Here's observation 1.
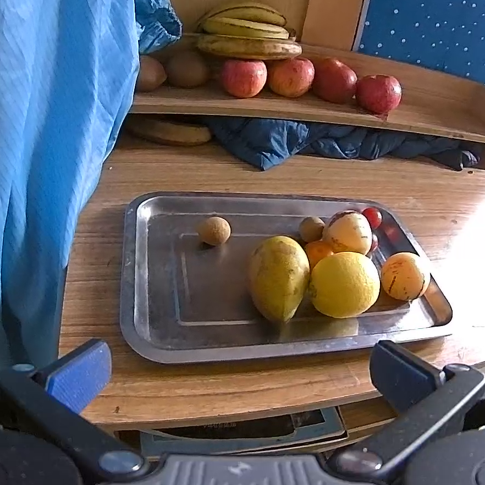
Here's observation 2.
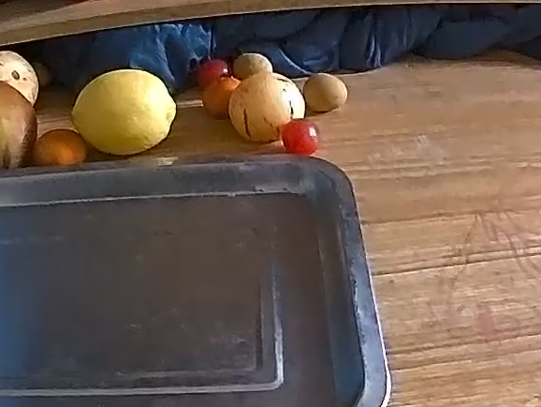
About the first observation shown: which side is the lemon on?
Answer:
right
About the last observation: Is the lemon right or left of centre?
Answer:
left
